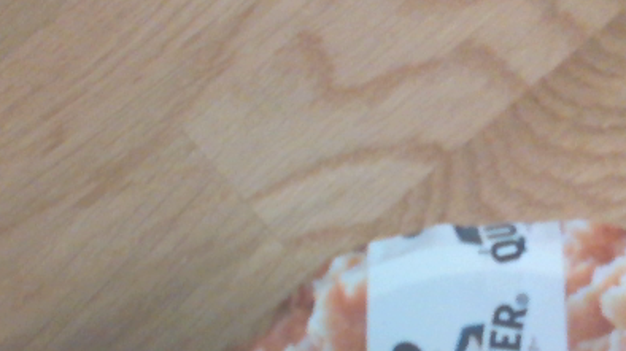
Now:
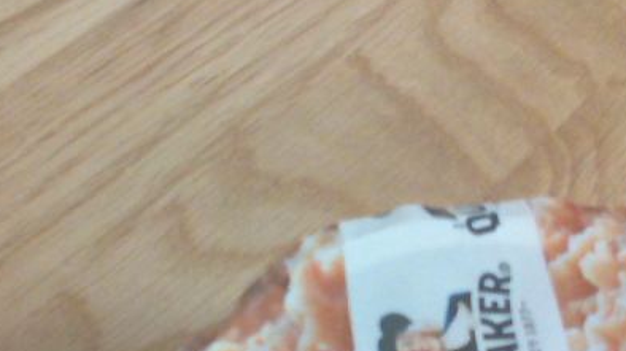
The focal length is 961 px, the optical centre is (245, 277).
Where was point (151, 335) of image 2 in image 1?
[379, 71]
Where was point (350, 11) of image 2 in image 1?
out of view
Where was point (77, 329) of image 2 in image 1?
[314, 66]
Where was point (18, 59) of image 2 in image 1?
out of view
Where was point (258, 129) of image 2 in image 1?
out of view
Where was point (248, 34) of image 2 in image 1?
out of view
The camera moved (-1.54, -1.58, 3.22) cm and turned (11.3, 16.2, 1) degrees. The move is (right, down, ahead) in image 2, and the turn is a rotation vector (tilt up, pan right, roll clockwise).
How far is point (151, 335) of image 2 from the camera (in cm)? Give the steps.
Same point in image 1: (379, 71)
Lens distortion: small
Corrected for the turn = (379, 71) rotated by (-11.3, -16.2, -1) degrees = (103, 265)
Disparity in y = 265 - 335 = -70 px
Pixels from centre = 265 - 277 = -12 px
Depth = (focal length * move down - pixels from centre * move ahead) / disparity = (961 * (-1.58) - (-12) * 3.22) / (-70) = (-1518.38 - (-38.64)) / (-70) = -1479.74 / (-70) = 21.1 cm
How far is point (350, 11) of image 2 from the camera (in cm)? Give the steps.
Same point in image 1: out of view, so can't triangulate
Depth by eye: about 26.3 cm
